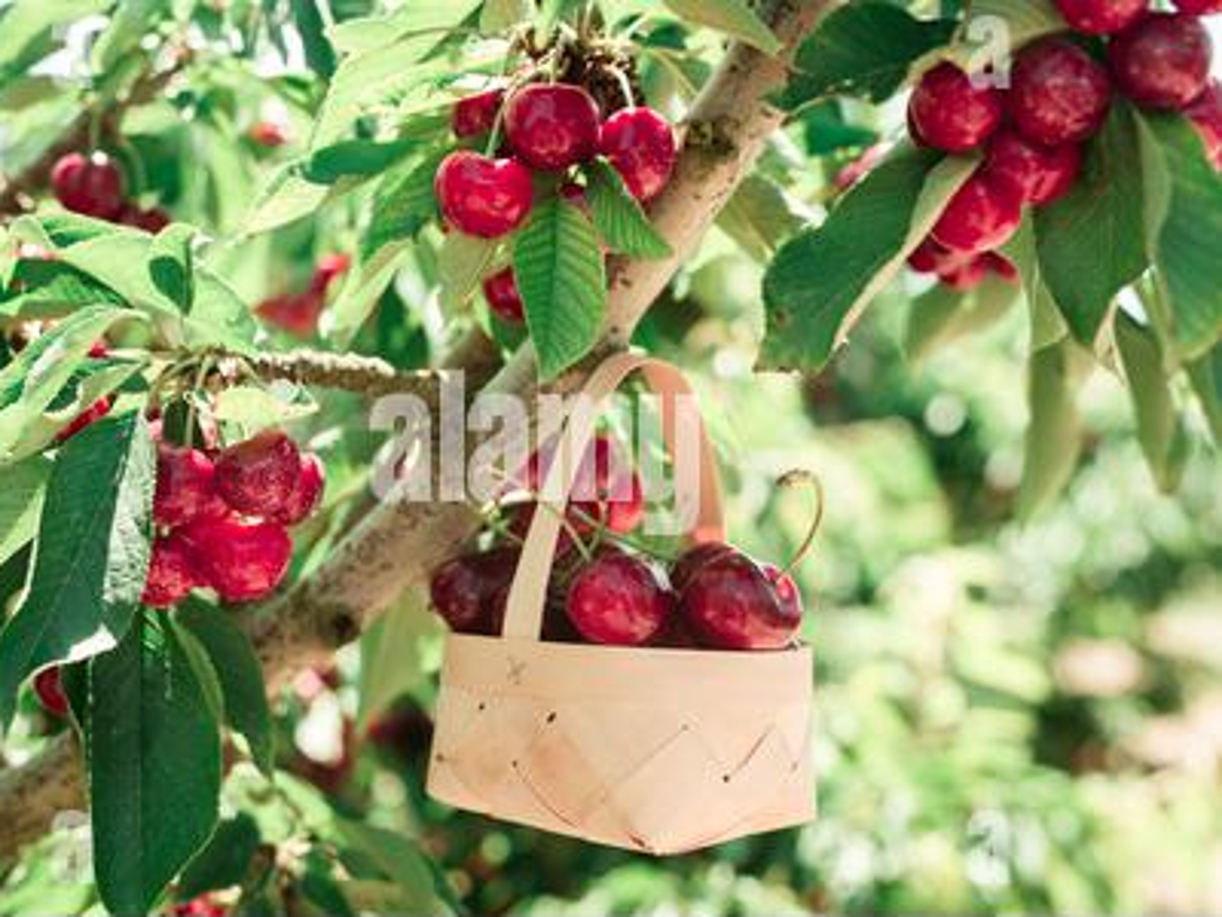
The vector from the ripe red cherry seen at x=740, y=603 to the basket handle seen at x=575, y=450 has a length of 0.052 m.
The vector from the cluster of cherries seen at x=621, y=579 to pixel x=1125, y=7 has a length of 0.167 m.
The vector from the green leaf seen at x=84, y=554 to pixel x=530, y=239 has a length of 0.121 m.
The vector from the light brown woven basket seen at x=624, y=698 to pixel x=499, y=435 has a length of 0.088 m.
The range from the camera to the light brown woven basket seen at x=624, y=698 is 0.562 m.
